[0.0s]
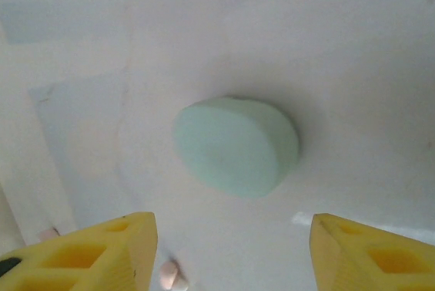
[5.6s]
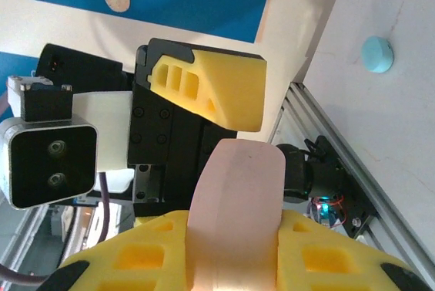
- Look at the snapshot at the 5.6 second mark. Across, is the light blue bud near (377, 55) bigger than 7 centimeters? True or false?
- false
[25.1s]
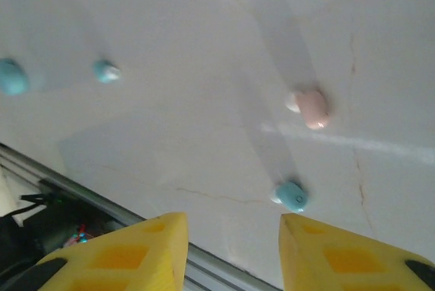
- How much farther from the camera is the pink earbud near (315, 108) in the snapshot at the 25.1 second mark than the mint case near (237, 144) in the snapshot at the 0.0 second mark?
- 5.1 centimeters
